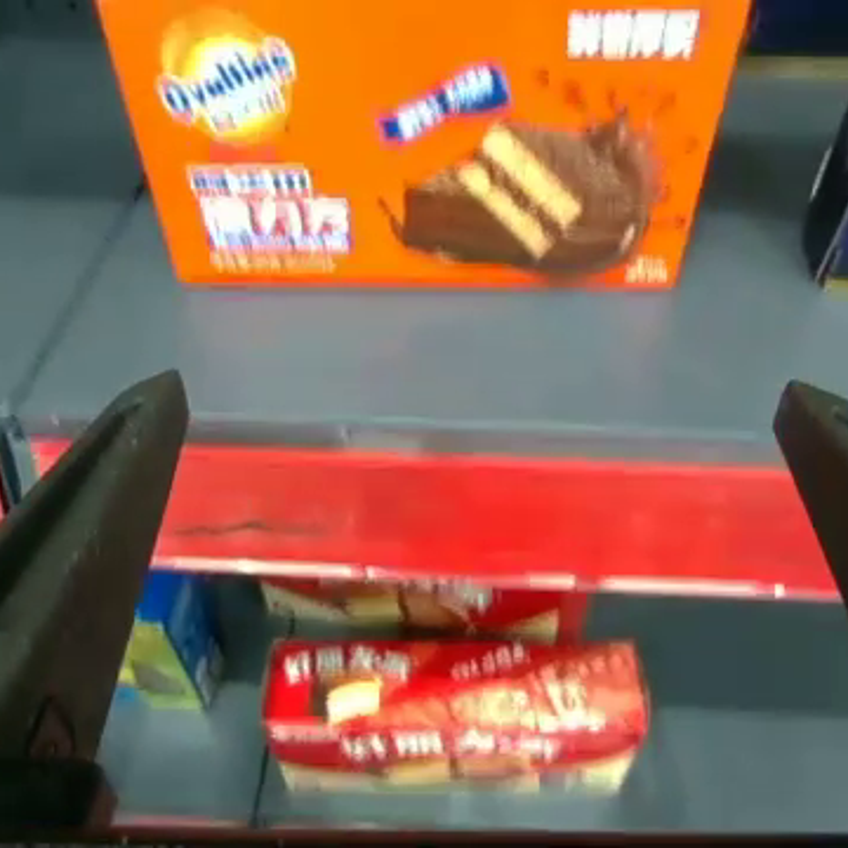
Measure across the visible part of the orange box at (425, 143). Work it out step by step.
True span ≈ 17.0 cm
Opposite edges: (137, 143), (710, 143)
Span in pixels = 710 − 137 = 573 px
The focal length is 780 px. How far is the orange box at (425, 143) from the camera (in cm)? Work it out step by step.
Depth = focal length × true span ÷ span in pixels = 780 × 17.0 ÷ 573 = 23.1 cm
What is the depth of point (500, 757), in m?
0.49
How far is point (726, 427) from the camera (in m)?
0.22
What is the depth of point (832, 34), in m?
0.38
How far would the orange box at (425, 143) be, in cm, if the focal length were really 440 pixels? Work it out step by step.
Depth = focal length × true span ÷ span in pixels = 440 × 17.0 ÷ 573 = 13.1 cm
